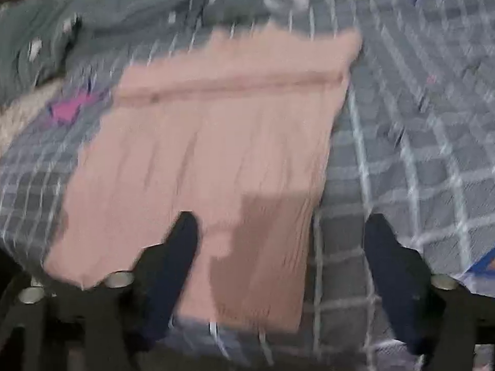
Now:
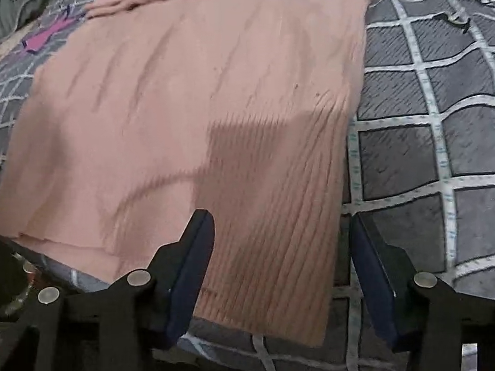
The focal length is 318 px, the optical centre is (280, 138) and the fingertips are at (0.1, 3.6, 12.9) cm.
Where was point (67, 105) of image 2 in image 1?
[117, 188]
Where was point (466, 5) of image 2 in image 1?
[405, 117]
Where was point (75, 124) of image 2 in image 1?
[126, 205]
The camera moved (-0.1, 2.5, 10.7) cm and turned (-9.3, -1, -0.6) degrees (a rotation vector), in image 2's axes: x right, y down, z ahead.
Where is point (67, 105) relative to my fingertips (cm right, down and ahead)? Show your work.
Same point in image 1: (117, 188)
Lens distortion: too large to triangulate
Estimated depth ≈ 21.1 cm
Right of the camera ≈ -17.0 cm
Down from the camera ≈ -2.6 cm
From the fingertips = (right, down, depth) - fingertips = (-17.0, -2.6, 21.1) - (0.1, 3.6, 12.9) = (-17.1, -6.2, 8.2) cm
Is that point where the fingertips would close? no
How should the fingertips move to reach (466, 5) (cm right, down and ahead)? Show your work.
Same point in image 1: (405, 117)
Lens distortion: too large to triangulate
Estimated depth ≈ 18.7 cm
Right of the camera ≈ 13.5 cm
Down from the camera ≈ -9.6 cm
From the fingertips = (right, down, depth) - fingertips = (13.5, -9.6, 18.7) - (0.1, 3.6, 12.9) = (13.4, -13.2, 5.8) cm
Is that point where the fingertips would close? no
